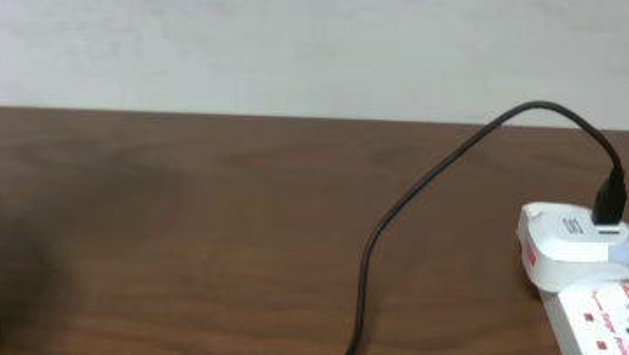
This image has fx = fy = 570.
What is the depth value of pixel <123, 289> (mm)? Approx. 393 millimetres.
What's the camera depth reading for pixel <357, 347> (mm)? Approx. 331 millimetres.
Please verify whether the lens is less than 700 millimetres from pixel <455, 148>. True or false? True.
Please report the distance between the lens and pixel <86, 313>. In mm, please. Approx. 372 millimetres.
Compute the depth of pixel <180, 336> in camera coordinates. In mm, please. Approx. 349 millimetres.
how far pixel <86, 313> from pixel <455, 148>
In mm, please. Approx. 362 millimetres.
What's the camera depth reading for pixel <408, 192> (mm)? Approx. 467 millimetres.
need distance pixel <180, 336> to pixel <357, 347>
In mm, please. Approx. 106 millimetres.
